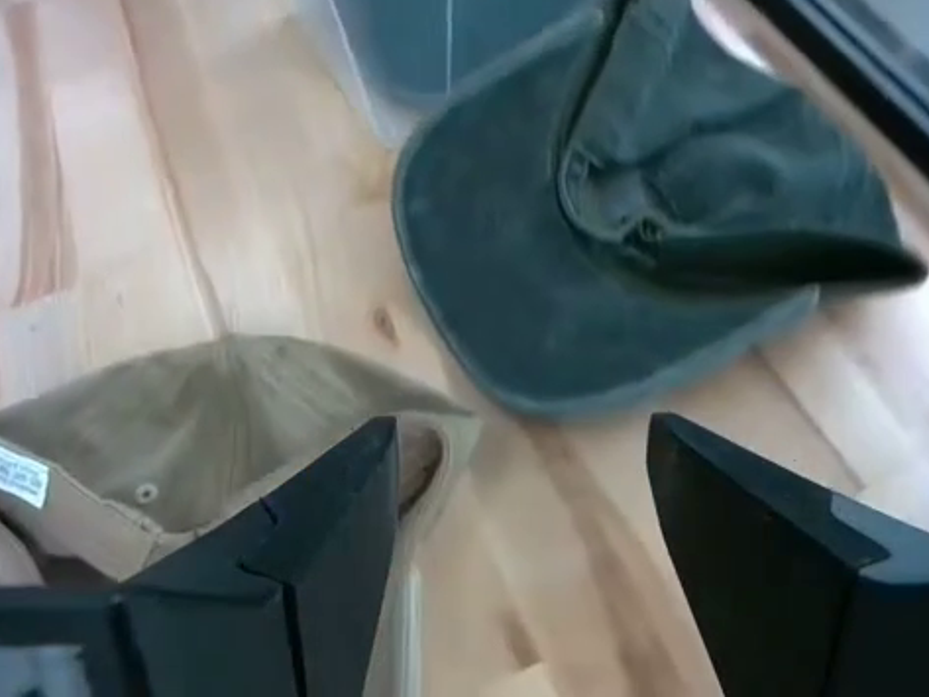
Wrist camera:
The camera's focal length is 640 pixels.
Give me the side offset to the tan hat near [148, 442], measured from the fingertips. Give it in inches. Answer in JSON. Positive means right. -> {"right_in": -5.7}
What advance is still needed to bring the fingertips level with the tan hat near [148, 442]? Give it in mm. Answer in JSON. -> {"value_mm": 133}
